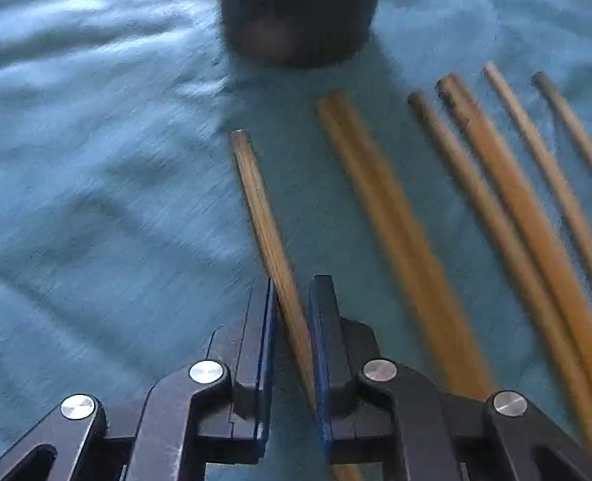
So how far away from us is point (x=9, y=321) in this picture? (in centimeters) 12.1 centimeters.
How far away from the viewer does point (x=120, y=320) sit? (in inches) 5.0 inches.
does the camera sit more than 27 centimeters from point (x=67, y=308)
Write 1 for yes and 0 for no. 0
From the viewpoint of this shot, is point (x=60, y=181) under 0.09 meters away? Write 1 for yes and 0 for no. 0
